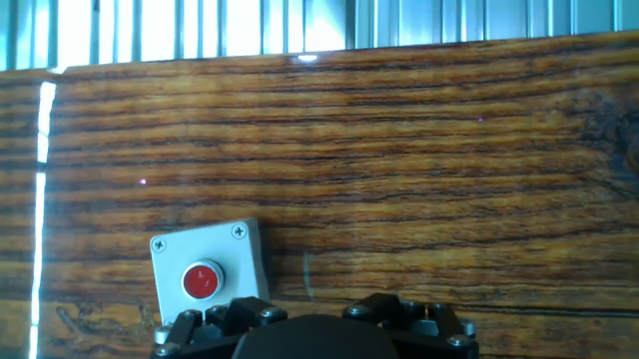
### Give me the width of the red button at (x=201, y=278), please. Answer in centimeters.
2.3

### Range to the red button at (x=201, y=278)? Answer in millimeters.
309

